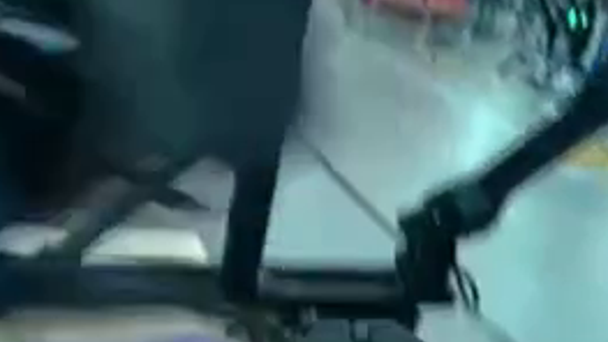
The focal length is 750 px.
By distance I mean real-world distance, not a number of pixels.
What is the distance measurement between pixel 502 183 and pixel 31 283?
52.7 cm

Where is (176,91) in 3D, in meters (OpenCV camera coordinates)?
(-0.035, -0.022, 0.206)

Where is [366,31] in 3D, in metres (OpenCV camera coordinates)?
(0.437, -0.975, 5.365)

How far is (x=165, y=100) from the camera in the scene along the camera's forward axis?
206 mm

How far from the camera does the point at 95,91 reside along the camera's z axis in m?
0.214

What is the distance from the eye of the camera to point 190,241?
0.925 meters

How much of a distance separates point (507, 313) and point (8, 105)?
2.524 meters

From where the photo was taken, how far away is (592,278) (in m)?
3.002

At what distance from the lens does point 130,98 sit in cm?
20.7

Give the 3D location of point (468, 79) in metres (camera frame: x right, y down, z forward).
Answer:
(1.127, -0.620, 5.236)

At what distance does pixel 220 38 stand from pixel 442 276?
0.727m

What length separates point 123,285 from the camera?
31.18 inches

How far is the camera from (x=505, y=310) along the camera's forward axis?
2588 mm

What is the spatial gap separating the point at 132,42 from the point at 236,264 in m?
0.606

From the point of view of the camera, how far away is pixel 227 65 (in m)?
0.216

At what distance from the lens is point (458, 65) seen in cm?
527.1

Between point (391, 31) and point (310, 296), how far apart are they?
15.144 feet

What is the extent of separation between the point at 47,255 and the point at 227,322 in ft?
0.664
